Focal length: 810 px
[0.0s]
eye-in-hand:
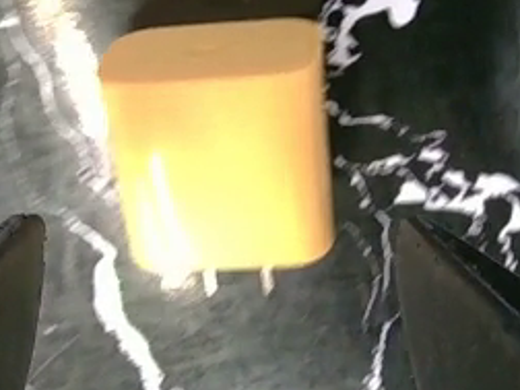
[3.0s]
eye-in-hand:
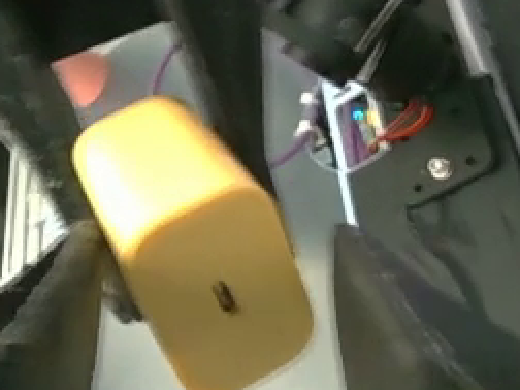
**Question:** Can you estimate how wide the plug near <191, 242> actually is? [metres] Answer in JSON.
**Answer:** {"result_m": 0.027}

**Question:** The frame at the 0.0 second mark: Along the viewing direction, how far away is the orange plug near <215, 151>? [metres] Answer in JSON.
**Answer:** {"result_m": 0.147}

